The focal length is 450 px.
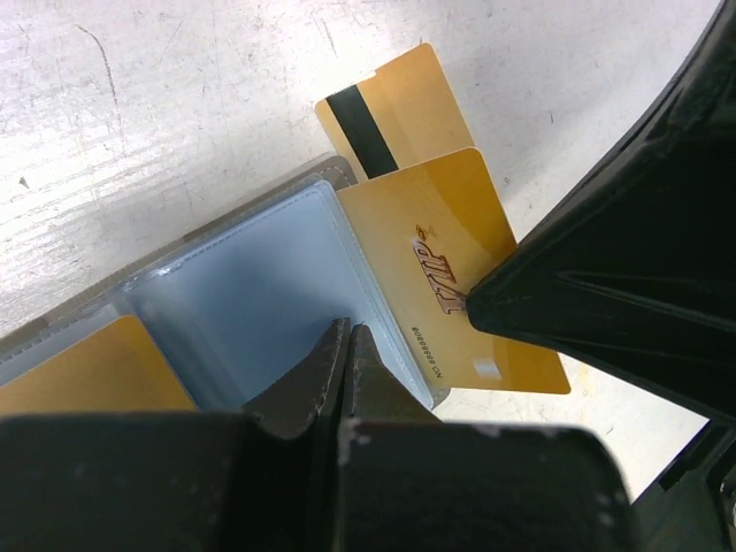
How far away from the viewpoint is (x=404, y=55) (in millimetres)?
161

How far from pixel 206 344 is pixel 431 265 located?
0.071 m

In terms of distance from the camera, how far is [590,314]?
0.109 meters

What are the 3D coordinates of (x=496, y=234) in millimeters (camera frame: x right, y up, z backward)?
(35, 13, -121)

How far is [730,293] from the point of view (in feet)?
0.281

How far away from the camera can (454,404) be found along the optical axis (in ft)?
0.619

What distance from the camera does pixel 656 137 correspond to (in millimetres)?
75

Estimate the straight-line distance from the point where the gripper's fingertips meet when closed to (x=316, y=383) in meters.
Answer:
0.058

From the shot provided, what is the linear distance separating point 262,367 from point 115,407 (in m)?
0.042

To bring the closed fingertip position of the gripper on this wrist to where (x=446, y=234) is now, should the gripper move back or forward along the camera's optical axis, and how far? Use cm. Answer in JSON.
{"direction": "back", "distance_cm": 2.0}

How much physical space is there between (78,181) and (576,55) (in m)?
0.203

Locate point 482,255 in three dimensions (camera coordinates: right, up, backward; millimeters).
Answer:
(33, 7, -127)

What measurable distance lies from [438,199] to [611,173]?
4.7 centimetres

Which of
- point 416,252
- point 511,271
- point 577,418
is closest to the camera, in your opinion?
point 511,271

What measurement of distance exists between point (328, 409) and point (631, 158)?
0.070 meters

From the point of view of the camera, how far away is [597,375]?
0.230 m

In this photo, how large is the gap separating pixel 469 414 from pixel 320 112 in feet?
0.444

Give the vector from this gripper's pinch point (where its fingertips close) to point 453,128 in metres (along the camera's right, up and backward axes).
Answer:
(0.039, 0.076, -0.024)

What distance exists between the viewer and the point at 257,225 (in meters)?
0.135

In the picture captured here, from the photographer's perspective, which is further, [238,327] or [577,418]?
[577,418]

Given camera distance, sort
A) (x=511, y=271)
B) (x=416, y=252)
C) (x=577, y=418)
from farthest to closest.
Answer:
(x=577, y=418) > (x=416, y=252) > (x=511, y=271)

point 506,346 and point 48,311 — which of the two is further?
point 506,346

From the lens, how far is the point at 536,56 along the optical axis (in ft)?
0.621

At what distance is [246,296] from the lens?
135 millimetres

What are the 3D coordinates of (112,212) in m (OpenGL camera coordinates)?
(-0.070, 0.019, -0.125)

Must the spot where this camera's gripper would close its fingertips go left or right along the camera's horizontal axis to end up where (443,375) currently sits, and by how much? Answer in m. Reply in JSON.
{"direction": "right", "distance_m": 0.033}

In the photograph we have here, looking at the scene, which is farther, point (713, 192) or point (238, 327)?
point (238, 327)
